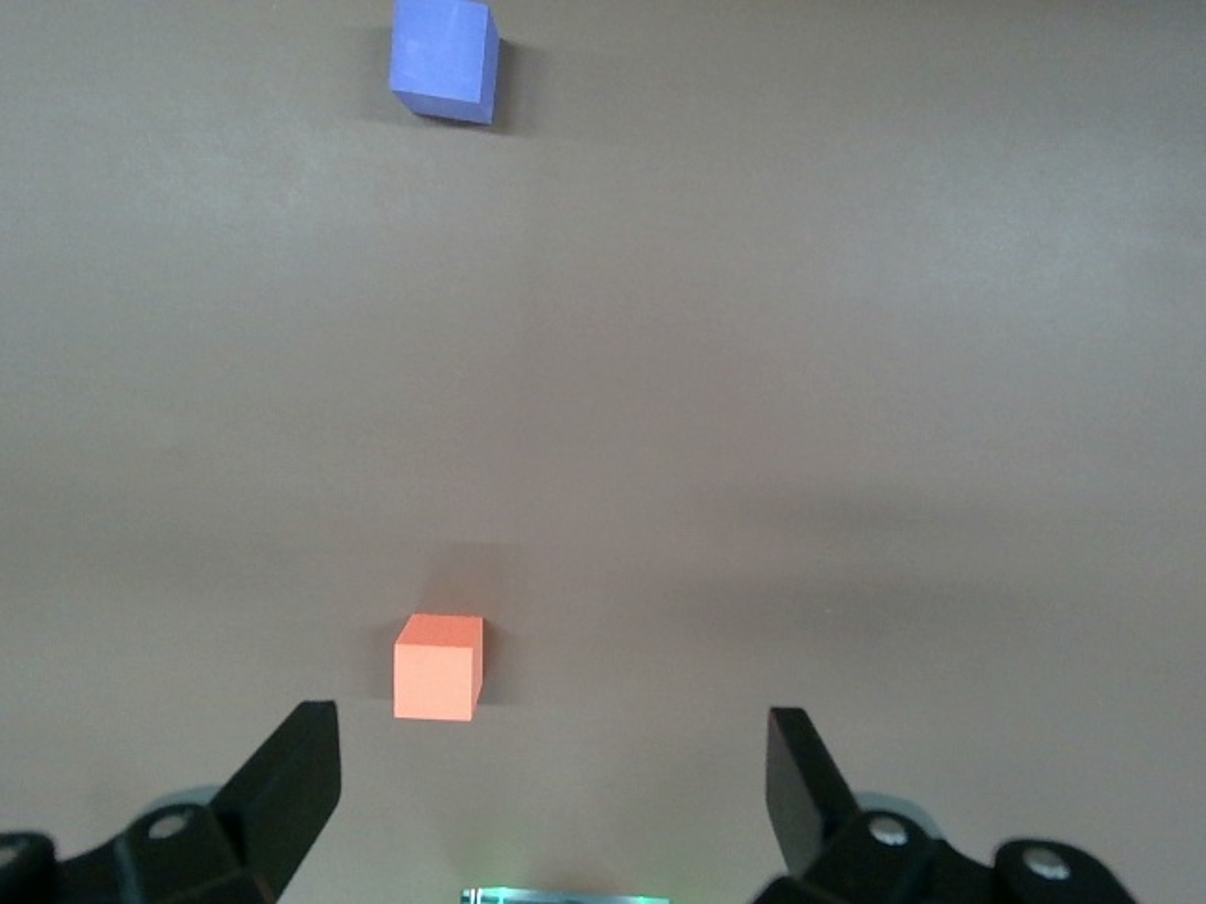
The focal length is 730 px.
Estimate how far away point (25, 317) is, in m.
0.552
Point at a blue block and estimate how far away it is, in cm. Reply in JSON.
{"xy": [445, 38], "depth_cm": 47.8}
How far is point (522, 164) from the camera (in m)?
0.542
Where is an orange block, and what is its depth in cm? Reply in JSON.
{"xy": [438, 648], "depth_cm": 56.0}
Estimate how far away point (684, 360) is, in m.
0.575
